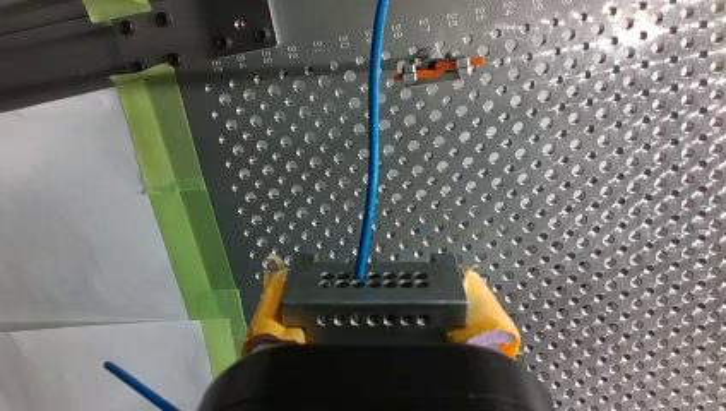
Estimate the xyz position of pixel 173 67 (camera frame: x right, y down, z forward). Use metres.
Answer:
(-0.148, -0.118, 0.400)

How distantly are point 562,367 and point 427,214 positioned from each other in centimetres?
18.2

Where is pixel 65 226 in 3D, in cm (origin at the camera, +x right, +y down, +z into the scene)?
(-26.1, 0.6, 45.2)

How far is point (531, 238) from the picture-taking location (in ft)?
1.373

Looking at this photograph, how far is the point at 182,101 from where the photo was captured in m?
0.408

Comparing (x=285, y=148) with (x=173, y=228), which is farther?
(x=173, y=228)

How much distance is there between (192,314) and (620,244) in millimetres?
370

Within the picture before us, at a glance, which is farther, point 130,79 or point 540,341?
point 540,341

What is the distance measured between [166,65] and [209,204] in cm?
11.3

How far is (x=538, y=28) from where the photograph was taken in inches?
14.58

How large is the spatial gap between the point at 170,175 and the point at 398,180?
0.188 meters

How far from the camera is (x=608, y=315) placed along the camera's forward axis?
1.424ft

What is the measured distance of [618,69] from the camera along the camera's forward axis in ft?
1.231

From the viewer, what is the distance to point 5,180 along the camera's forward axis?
0.443 m

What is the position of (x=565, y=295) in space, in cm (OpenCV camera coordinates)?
(16.7, 6.3, 43.1)

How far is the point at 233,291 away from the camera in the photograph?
45.6 cm

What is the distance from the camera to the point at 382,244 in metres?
0.433

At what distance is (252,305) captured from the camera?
0.459 metres

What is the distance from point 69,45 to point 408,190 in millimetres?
292

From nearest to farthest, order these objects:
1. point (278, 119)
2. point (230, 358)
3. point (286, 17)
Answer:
point (286, 17), point (278, 119), point (230, 358)

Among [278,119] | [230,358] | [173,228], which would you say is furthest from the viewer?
[230,358]

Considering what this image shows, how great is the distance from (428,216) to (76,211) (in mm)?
302
